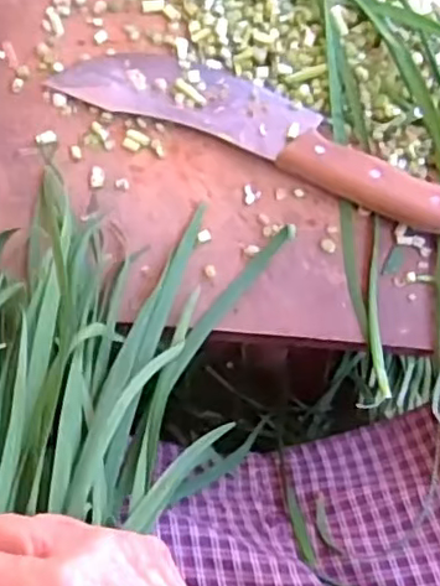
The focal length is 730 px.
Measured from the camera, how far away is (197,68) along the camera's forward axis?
1.709ft

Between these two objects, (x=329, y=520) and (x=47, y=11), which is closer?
(x=329, y=520)

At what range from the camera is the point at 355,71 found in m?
0.506

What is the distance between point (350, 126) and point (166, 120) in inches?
5.01

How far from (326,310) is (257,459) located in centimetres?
14.8

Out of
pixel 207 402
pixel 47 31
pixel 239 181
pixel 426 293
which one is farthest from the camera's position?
pixel 207 402

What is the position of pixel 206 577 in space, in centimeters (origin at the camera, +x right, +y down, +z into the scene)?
(-0.8, 17.2, 43.3)

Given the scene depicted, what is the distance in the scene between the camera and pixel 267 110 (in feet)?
1.643

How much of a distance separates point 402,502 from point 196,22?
374 mm

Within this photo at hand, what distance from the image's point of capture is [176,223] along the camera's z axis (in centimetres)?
47.9

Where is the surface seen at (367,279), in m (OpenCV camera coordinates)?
(0.093, -0.009, 0.452)

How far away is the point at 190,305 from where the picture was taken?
446 millimetres

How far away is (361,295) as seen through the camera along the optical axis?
1.464 ft

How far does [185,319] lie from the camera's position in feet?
1.443

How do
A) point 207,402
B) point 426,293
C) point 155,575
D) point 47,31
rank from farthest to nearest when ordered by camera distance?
point 207,402 → point 47,31 → point 426,293 → point 155,575

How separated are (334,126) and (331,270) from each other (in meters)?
0.106

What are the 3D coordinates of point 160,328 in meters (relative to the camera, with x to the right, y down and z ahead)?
(-0.035, 0.022, 0.434)

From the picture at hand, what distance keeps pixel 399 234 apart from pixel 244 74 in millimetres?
166

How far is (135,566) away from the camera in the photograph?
0.959 feet

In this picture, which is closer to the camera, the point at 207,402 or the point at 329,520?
the point at 329,520

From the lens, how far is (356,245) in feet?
1.522

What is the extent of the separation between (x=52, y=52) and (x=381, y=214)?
0.271 m

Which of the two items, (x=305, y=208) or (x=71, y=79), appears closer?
(x=305, y=208)
